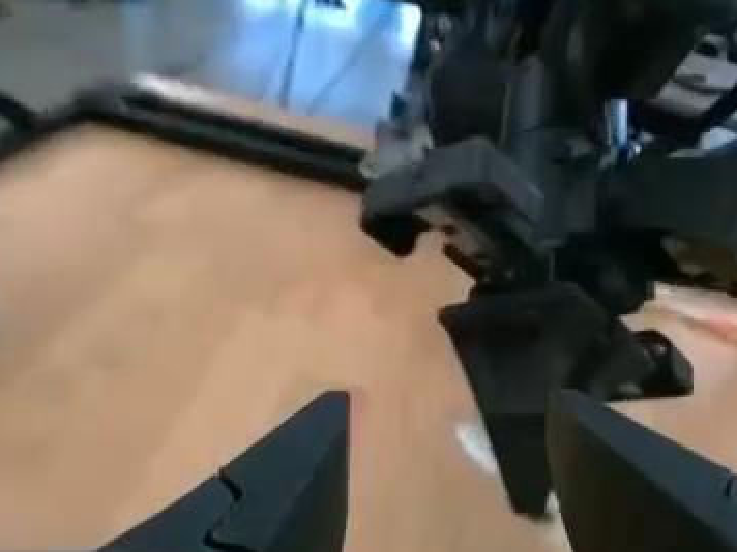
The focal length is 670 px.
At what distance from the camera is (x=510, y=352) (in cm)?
24.6

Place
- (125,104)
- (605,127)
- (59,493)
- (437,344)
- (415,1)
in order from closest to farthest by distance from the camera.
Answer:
1. (605,127)
2. (59,493)
3. (437,344)
4. (125,104)
5. (415,1)

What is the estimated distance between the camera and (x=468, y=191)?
0.199 meters

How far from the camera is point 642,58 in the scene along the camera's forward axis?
246mm

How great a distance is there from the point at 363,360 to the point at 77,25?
3.983 m

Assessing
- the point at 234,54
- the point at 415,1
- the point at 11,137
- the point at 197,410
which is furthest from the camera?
the point at 234,54

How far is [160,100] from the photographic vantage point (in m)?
0.712

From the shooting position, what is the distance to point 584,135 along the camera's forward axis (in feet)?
0.884

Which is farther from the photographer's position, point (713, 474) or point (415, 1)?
point (415, 1)

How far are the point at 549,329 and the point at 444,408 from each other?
184 millimetres

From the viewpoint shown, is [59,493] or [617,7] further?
[59,493]

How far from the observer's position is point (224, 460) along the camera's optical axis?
341 mm

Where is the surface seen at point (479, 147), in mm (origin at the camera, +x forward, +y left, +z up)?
(202, -33, 38)

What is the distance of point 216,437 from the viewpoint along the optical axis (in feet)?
1.161

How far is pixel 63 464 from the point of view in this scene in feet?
1.049

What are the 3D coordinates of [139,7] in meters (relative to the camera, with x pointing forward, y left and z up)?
(4.335, 1.453, 1.711)

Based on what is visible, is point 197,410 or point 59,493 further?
point 197,410

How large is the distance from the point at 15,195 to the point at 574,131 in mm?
438

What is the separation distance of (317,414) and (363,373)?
330 mm

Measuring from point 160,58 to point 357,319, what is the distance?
11.294 feet

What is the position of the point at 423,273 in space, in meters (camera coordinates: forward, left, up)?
(0.546, -0.045, 0.001)

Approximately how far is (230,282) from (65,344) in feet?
0.406

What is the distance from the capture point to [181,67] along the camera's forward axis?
137.57 inches
